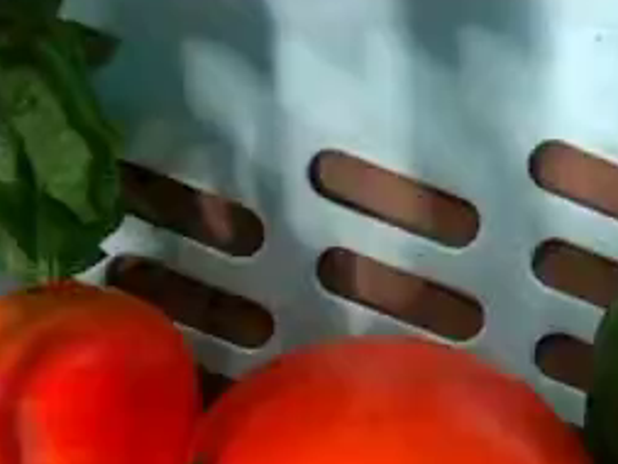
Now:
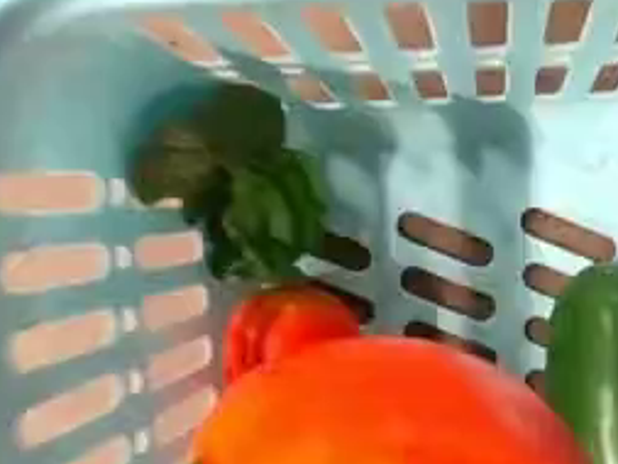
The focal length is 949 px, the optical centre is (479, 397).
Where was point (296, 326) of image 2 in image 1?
[94, 368]
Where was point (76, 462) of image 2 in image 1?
out of view
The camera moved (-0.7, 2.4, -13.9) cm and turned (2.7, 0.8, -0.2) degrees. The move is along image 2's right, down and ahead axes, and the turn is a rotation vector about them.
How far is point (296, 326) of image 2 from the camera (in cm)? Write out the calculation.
In image 1: (94, 368)
Lens distortion: small
Corrected for the turn = (94, 368) rotated by (-2.7, -0.8, 0.2) degrees = (79, 411)
Disparity in x = 79 - 296 = -217 px
Pixels from centre = 79 - 479 = -400 px
Depth = (focal length * move right - pixels from centre * move ahead) / disparity = (949 * (-0.7) - (-400) * (-13.9)) / (-217) = (-664.3 - 5560) / (-217) = -6224.3 / (-217) = 28.7 cm
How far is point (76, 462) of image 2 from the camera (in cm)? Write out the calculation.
In image 1: out of view, so can't triangulate
Depth: about 22.1 cm
